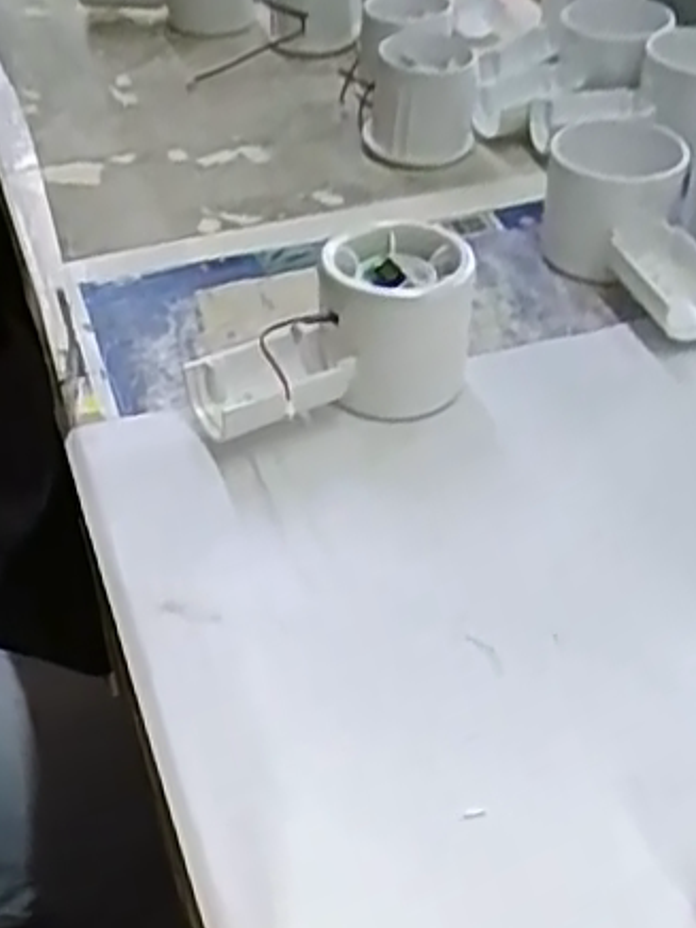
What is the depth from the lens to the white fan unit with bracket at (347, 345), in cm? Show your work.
Edge pixels: (184, 366), (470, 331)
Actual size across the line of sight ≈ 10.9 cm
Apparent size = √((470 − 184)² + (366 − 331)²) = 288 px
Focal length ≈ 1190 px
Depth = focal length × actual size / apparent size = 1190 × 10.9 / 288 = 45.0 cm
